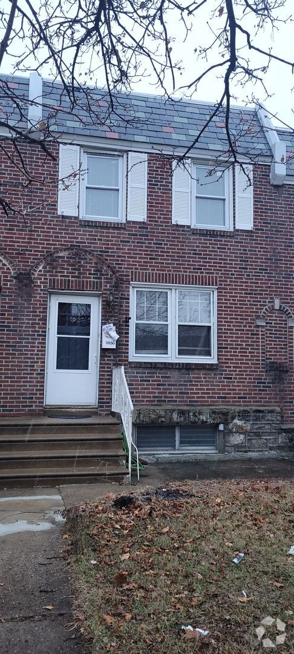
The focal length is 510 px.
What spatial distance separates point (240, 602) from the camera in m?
3.40

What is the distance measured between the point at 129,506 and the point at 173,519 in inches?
20.8

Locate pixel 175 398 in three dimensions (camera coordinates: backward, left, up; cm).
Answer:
(-909, -51, -127)

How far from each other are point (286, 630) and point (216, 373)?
6.32 metres

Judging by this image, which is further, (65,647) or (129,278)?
(129,278)

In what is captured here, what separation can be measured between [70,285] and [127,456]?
3143 mm

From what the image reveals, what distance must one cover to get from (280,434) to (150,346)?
2.92 metres

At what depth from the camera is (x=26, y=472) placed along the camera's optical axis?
6.82m

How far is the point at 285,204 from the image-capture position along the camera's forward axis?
10062 mm

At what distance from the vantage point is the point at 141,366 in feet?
29.5

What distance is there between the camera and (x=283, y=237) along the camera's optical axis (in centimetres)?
1000

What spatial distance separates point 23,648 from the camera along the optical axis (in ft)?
9.70

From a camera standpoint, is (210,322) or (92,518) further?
(210,322)

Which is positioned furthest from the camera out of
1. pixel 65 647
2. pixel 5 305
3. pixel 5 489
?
pixel 5 305

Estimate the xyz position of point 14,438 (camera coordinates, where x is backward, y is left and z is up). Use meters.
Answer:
(-7.42, 1.94, -1.62)

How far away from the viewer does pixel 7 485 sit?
669 cm

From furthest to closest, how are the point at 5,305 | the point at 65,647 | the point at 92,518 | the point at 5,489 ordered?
the point at 5,305
the point at 5,489
the point at 92,518
the point at 65,647

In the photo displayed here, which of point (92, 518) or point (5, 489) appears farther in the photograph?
point (5, 489)

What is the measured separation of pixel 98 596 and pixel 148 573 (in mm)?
463

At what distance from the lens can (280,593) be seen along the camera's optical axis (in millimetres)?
3531

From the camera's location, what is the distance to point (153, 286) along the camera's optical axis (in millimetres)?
9352

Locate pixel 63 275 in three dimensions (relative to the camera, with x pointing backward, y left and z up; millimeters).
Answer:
(-8852, 1460, 891)

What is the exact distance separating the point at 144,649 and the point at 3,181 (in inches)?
301
